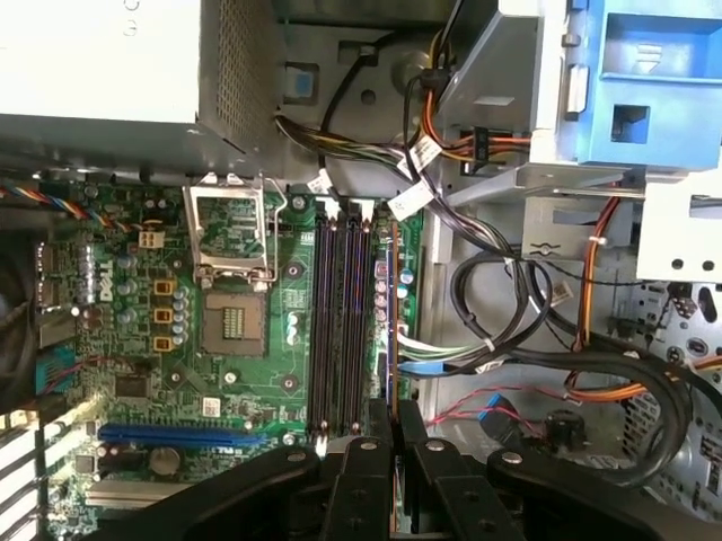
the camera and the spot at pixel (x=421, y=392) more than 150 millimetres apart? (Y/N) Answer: Y
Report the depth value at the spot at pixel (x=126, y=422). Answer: 300 millimetres
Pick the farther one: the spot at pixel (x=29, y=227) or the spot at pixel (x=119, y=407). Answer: The spot at pixel (x=119, y=407)
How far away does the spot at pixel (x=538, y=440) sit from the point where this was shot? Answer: 269 millimetres
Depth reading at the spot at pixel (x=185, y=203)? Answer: 263 millimetres
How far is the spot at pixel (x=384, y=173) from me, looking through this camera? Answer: 292 millimetres
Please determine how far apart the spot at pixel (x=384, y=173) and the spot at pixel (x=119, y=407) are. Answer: 237 millimetres
